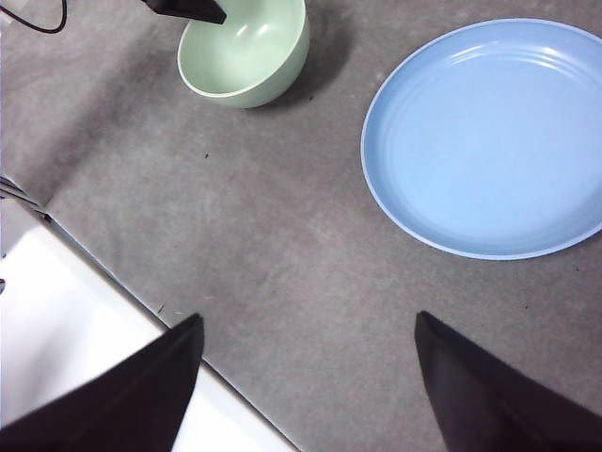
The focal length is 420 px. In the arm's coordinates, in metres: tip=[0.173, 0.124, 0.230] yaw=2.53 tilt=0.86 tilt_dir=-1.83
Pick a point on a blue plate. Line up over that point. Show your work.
Blue plate: pixel (482, 136)
Where the gripper would land: (419, 380)
Gap right in the image ≈ 0.069 m
Gap up in the image ≈ 0.184 m
Image right, in the arm's axes = (cos(yaw), sin(yaw)) = (cos(2.53), sin(2.53)) = (-0.819, 0.574)
Image up, in the arm's axes = (-sin(yaw), cos(yaw)) = (-0.574, -0.819)
Move = gap right × image right + gap up × image up = 0.069 × (-0.819, 0.574) + 0.184 × (-0.574, -0.819) = (-0.162, -0.111) m
Goal = tip + move = (0.173, 0.124) + (-0.162, -0.111) = (0.011, 0.013) m
Length of the move = √((-0.162)² + (-0.111)²) = 0.196 m
Already lined up (within 0.02 m)? 0.196 ≥ 0.02, so no
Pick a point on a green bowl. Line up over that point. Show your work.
Green bowl: pixel (241, 61)
Where the gripper would land: (419, 380)
Gap right in the image ≈ -0.154 m
Gap up in the image ≈ 0.328 m
Image right, in the arm's axes = (cos(yaw), sin(yaw)) = (cos(2.53), sin(2.53)) = (-0.819, 0.574)
Image up, in the arm's axes = (-sin(yaw), cos(yaw)) = (-0.574, -0.819)
Move = gap right × image right + gap up × image up = -0.154 × (-0.819, 0.574) + 0.328 × (-0.574, -0.819) = (-0.062, -0.357) m
Goal = tip + move = (0.173, 0.124) + (-0.062, -0.357) = (0.111, -0.233) m
Length of the move = √((-0.062)² + (-0.357)²) = 0.362 m
Already lined up (within 0.02 m)? 0.362 ≥ 0.02, so no
